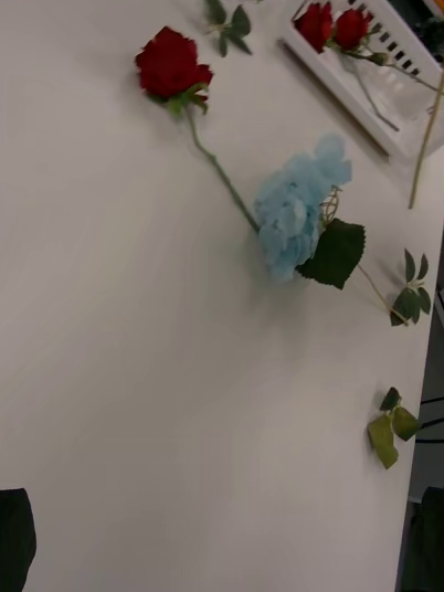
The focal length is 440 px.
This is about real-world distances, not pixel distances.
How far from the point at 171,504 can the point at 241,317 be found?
19.0 cm

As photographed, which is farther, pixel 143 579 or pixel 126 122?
pixel 126 122

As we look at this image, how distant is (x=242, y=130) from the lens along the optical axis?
0.582m

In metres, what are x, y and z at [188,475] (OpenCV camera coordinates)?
(-0.027, 0.147, 0.356)

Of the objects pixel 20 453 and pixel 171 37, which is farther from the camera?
pixel 171 37

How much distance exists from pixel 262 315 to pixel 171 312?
0.370 ft

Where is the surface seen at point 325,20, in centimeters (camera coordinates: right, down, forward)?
(17.4, -46.5, 71.1)

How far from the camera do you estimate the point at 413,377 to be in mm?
597

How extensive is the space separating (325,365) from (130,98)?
37.5cm

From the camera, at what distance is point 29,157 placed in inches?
15.02

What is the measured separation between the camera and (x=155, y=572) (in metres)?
0.314

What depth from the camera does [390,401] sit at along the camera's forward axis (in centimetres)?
52.3

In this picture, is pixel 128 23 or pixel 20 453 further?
pixel 128 23

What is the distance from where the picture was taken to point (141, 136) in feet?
1.543

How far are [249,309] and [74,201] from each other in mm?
204

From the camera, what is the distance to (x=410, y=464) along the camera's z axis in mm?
521

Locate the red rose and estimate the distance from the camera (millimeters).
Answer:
[173,62], 465 millimeters

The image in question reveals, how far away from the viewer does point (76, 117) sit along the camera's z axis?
428mm
